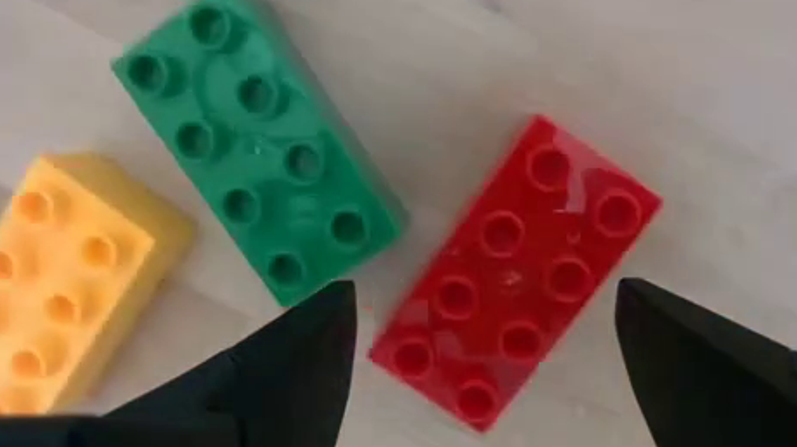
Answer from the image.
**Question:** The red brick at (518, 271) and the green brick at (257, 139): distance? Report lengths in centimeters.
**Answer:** 5.8 centimeters

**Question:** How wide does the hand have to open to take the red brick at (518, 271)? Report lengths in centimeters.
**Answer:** 3.0 centimeters

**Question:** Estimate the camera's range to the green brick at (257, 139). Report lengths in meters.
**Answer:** 0.112 meters

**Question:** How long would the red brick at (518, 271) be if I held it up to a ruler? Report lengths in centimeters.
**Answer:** 6.1 centimeters

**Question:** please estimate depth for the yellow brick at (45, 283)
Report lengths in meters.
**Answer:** 0.119 meters

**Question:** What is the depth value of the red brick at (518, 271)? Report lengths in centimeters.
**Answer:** 11.3 centimeters

